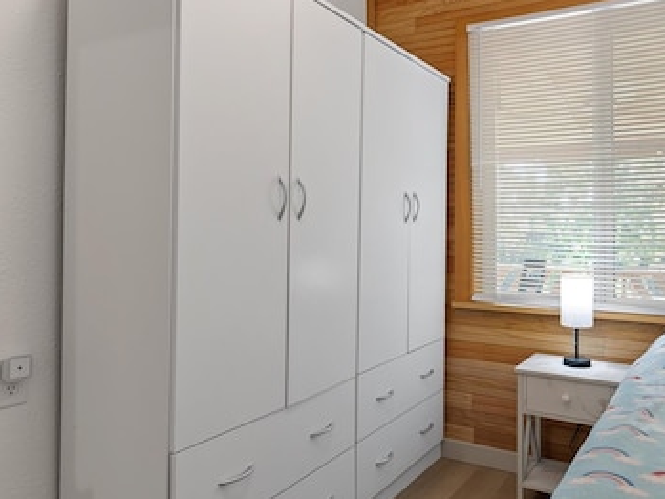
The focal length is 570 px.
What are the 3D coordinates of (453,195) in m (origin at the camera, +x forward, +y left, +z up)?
(2.95, -0.65, 0.28)

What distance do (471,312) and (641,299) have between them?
822mm

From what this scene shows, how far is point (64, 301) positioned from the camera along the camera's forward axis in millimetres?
1730

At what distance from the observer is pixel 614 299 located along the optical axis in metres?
2.52

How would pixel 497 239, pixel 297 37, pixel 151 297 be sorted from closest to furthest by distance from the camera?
pixel 151 297 → pixel 297 37 → pixel 497 239

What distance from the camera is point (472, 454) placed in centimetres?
289

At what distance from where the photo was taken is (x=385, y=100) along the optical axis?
234cm

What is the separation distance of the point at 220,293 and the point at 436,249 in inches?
58.0

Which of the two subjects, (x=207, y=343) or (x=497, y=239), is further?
(x=497, y=239)

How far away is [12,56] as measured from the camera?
1636mm

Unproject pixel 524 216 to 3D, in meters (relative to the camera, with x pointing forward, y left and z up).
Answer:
(2.74, -0.96, 0.16)

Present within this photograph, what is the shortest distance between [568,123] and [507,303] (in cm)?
93

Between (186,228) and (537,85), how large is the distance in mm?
1965

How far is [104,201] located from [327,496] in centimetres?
125

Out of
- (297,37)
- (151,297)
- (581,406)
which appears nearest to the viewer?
(151,297)

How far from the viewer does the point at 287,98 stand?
5.91 ft

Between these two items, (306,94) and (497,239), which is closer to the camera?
(306,94)

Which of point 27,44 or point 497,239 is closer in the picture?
point 27,44

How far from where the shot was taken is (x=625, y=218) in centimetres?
247

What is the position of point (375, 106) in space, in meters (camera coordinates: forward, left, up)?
(2.27, -0.18, 0.58)

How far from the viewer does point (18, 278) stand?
1.68 meters

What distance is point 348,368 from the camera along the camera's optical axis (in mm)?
2162

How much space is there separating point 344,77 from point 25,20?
984mm
